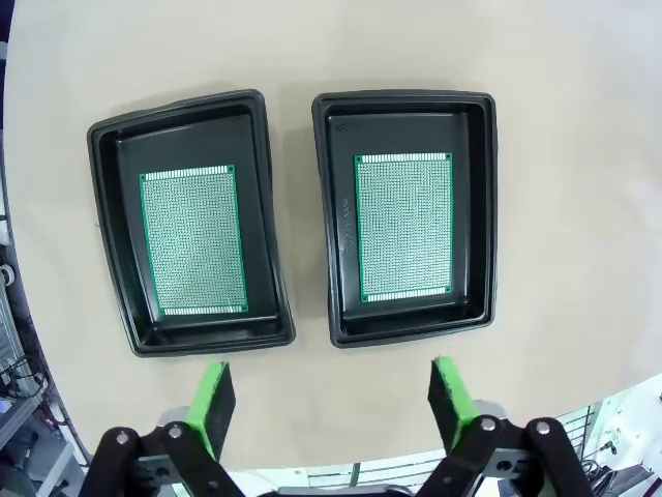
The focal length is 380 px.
So how far away from us is the spot at pixel (321, 76) in this picture?
10.3 inches

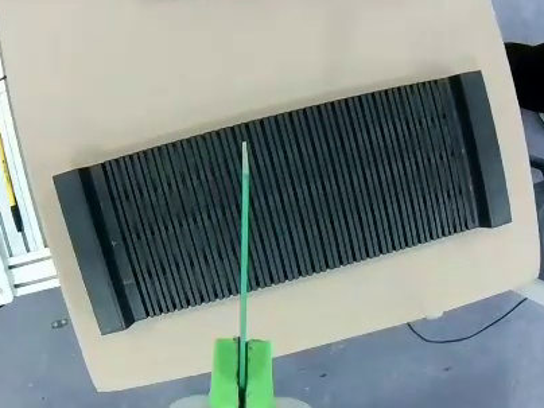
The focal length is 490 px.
So how far away from us is the spot at pixel (488, 24) in this picture?
21.4 inches

